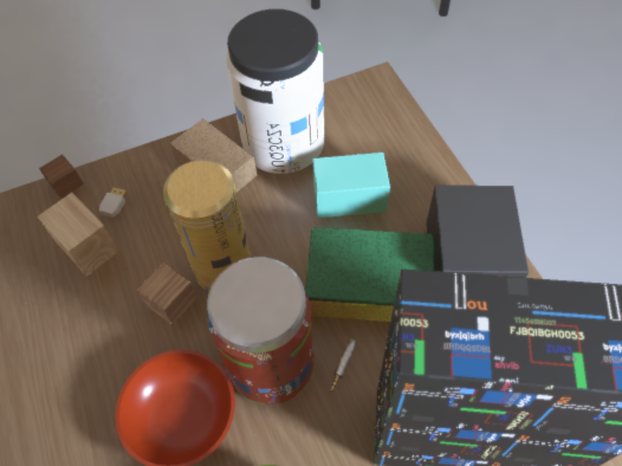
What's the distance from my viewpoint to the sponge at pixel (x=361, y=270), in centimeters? 52.7 cm.
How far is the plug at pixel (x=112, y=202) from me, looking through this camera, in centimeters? 60.5 cm.
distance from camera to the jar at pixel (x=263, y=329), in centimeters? 40.8 cm.
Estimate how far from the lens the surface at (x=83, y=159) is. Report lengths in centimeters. 160.4 cm.
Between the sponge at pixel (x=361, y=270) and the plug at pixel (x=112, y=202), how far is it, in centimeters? 25.5 cm.
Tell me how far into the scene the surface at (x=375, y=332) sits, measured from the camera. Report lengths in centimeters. 53.9 cm.
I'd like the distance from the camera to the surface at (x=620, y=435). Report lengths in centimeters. 35.3 cm.
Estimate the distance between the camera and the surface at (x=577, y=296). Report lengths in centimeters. 32.1 cm.
